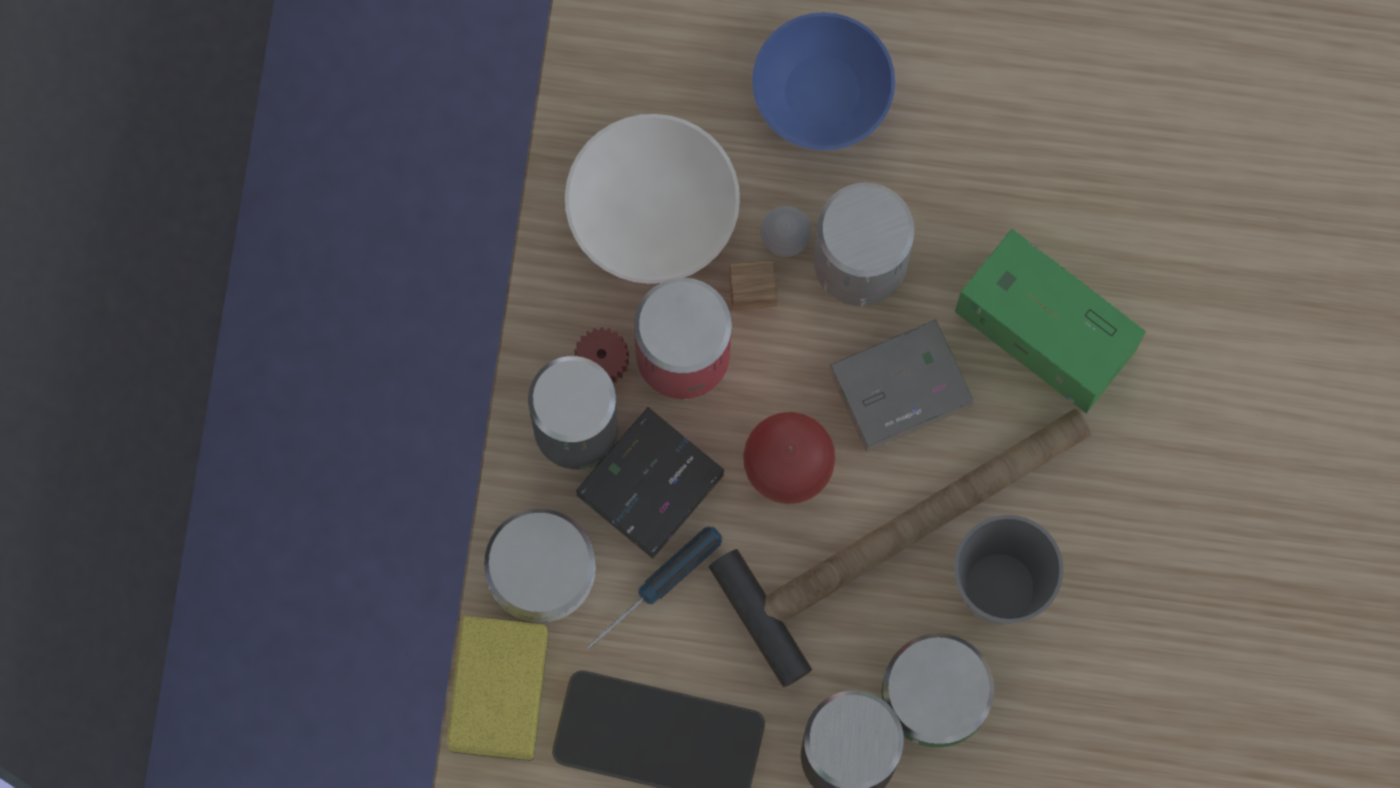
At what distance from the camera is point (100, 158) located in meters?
3.366

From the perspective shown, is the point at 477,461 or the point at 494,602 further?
the point at 477,461

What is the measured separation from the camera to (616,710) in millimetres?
3138

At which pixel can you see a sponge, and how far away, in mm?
(497, 688), 3109 mm

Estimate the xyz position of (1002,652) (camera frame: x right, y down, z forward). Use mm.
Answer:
(234, 200, 3156)

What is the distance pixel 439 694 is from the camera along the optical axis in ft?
13.451

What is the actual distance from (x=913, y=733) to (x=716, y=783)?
156 millimetres

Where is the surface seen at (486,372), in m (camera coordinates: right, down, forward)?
(-0.218, -0.022, 4.166)

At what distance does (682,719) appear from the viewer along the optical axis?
10.291ft

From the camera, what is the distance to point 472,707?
310.6 centimetres

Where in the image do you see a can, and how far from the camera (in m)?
(539,565), 3.133 m

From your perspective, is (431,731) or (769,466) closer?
(769,466)

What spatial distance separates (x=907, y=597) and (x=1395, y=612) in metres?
0.378

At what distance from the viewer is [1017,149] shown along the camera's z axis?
323.6cm

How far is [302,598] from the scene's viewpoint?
13.514 ft

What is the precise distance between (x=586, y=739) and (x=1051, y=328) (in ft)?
1.563

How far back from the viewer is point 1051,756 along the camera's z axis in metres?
3.140

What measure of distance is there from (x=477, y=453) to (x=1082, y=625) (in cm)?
112.5

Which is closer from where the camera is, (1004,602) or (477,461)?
(1004,602)
